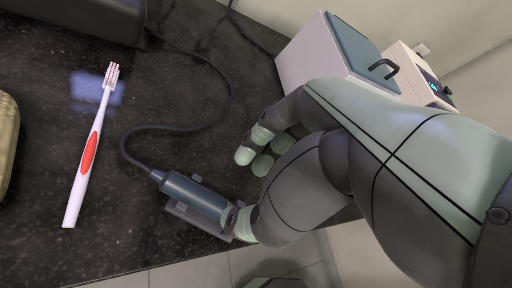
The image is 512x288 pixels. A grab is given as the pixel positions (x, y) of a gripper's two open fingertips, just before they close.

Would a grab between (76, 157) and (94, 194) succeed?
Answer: No

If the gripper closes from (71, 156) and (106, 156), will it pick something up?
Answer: Yes

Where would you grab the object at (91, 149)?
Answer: [[62, 172], [105, 176]]

